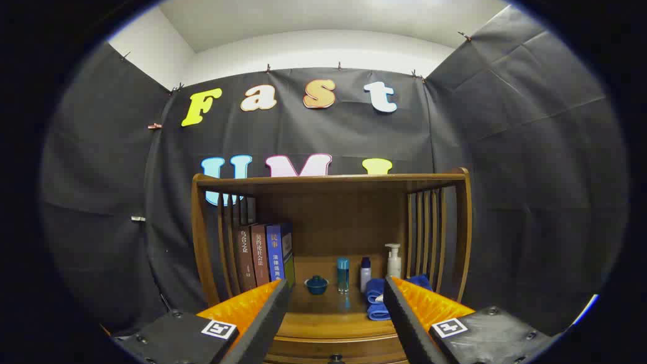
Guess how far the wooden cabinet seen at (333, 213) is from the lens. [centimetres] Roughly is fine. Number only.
67
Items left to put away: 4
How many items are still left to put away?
4 items
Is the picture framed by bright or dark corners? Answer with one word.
Dark
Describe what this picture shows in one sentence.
A gripper with orange and black fingers faces a wooden shelf unit holding books, bottles, a small blue pot and a blue cloth, with colorful letters on a black backdrop behind it.
